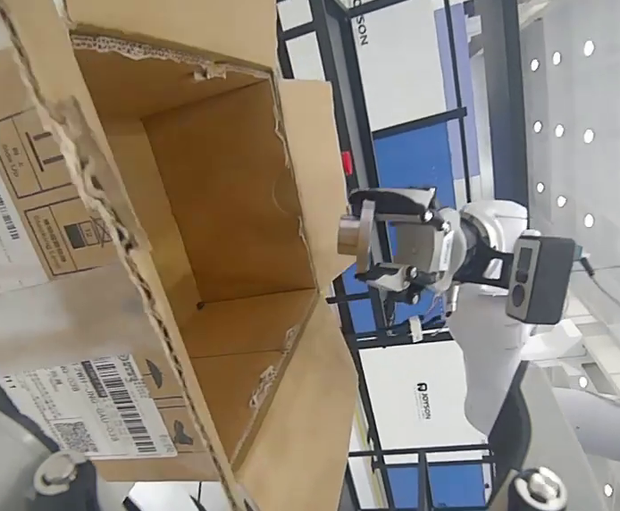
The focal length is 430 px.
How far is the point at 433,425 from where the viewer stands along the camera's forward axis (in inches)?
133.33

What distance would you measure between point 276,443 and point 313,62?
2.217m

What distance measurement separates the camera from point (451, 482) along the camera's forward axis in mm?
3095

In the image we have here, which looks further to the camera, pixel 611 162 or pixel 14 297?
pixel 611 162

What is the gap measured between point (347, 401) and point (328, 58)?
735mm

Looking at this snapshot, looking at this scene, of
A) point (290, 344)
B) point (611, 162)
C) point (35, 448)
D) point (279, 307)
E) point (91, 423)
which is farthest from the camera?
point (611, 162)

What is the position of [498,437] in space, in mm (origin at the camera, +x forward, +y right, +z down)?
(101, 48, 45)

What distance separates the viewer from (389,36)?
2.867 metres

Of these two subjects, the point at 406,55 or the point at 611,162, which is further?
the point at 611,162

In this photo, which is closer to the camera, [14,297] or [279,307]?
[14,297]

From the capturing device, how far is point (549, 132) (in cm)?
594.8

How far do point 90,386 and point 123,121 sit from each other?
0.982ft

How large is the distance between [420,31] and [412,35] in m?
0.049

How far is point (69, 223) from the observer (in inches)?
7.85

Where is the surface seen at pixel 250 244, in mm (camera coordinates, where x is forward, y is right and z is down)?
(488, -66, -12)

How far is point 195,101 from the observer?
445 millimetres

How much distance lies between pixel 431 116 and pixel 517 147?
2.161m

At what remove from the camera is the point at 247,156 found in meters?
0.457

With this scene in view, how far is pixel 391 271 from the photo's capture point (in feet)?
1.149

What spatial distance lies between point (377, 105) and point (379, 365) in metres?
1.849

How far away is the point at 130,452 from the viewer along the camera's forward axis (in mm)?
239

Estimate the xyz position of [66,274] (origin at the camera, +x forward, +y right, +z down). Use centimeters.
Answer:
(20.8, -11.8, 0.9)

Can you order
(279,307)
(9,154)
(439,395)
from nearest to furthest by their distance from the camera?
(9,154), (279,307), (439,395)
